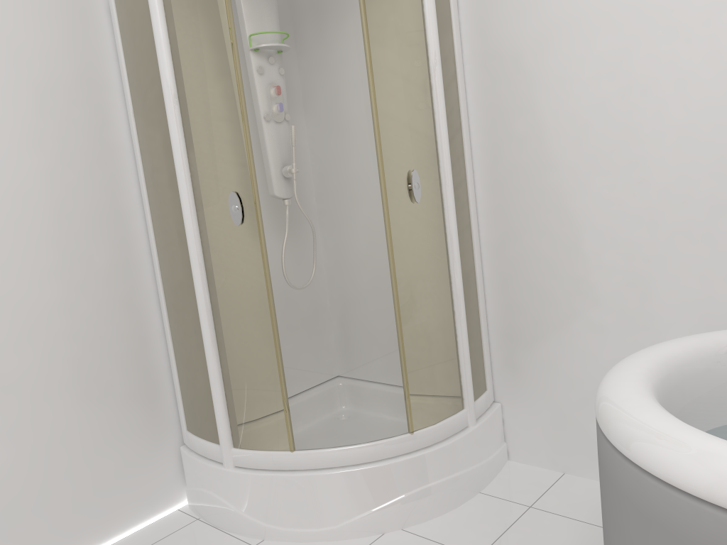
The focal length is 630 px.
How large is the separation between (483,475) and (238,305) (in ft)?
3.55

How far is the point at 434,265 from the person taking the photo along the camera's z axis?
84.1 inches

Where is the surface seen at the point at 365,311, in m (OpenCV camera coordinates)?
(0.01, 0.18, 2.84)

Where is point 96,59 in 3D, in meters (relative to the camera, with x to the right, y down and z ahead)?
(-0.93, -0.74, 2.18)

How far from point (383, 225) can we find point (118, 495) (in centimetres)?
145

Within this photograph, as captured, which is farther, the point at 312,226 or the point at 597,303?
the point at 312,226

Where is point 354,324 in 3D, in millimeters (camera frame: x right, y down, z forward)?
(-41, 241, 2908)

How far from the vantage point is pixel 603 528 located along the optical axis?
141 cm

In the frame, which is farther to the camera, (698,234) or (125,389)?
(125,389)

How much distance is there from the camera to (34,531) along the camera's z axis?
6.70 ft

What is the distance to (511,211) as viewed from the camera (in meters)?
2.28

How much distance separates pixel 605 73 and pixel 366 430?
5.44 ft

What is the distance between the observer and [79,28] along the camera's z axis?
2136 millimetres

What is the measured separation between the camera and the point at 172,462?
7.92 ft

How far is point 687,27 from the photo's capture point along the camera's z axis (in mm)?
1800

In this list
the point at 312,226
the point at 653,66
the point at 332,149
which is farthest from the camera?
the point at 332,149

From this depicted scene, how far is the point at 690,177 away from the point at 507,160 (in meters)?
0.61

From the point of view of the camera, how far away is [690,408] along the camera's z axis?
1.56 metres

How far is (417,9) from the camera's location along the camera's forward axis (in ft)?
6.71

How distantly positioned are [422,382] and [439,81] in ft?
3.31

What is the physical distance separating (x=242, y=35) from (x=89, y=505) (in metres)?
1.80

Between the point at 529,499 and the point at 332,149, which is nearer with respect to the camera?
the point at 529,499

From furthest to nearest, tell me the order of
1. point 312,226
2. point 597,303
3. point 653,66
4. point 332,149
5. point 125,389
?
point 332,149, point 312,226, point 125,389, point 597,303, point 653,66
